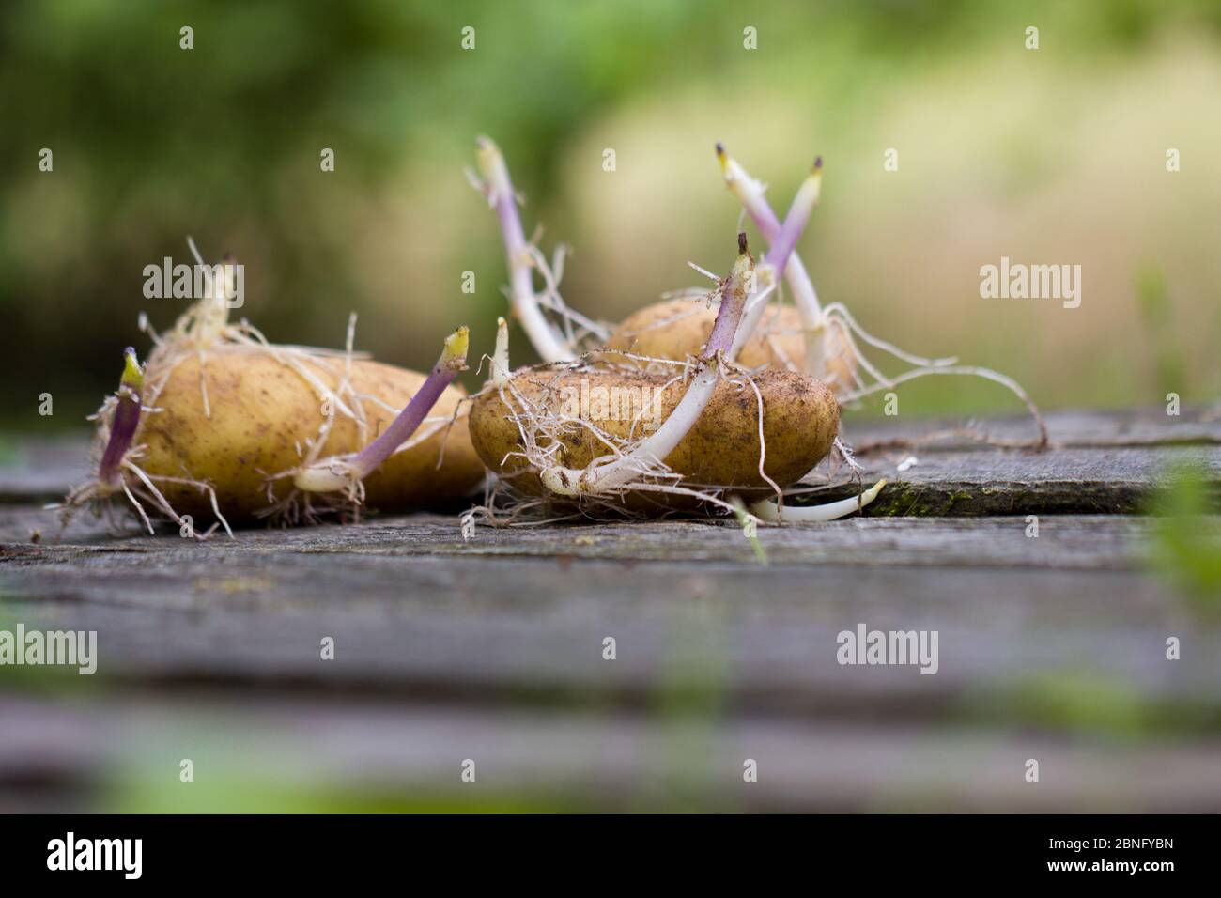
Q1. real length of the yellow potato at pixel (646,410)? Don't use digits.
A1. Seven centimetres

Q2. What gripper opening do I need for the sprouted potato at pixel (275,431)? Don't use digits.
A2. Six centimetres

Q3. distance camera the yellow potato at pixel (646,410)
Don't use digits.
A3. Thirty-five centimetres

